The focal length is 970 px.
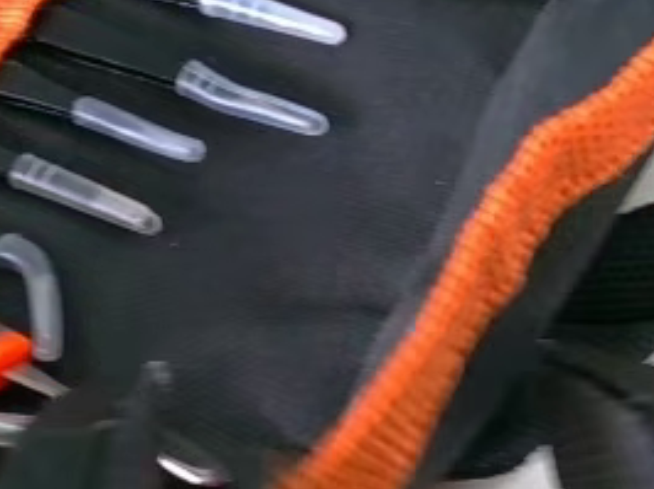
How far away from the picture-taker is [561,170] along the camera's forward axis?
0.307ft

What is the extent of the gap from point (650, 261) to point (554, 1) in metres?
0.058

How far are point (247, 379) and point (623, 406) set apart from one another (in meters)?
0.057

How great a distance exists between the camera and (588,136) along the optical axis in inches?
3.77

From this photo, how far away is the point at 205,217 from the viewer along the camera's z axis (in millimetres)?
142

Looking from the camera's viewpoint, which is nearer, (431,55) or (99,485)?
(99,485)

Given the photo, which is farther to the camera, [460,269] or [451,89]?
[451,89]

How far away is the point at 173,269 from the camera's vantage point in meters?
0.136

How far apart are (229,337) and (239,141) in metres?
0.036

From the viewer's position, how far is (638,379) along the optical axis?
0.273 feet

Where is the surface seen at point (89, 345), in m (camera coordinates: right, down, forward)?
(-0.032, 0.014, 0.129)

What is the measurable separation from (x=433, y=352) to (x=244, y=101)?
0.254ft

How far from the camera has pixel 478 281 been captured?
0.088 metres

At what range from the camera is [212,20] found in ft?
0.549

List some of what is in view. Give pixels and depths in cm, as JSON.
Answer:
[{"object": "tweezers", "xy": [210, 6], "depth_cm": 16.8}]

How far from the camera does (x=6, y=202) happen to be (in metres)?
0.145

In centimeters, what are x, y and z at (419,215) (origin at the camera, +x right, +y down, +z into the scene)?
(1.3, -0.4, 14.1)

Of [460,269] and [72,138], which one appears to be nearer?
[460,269]
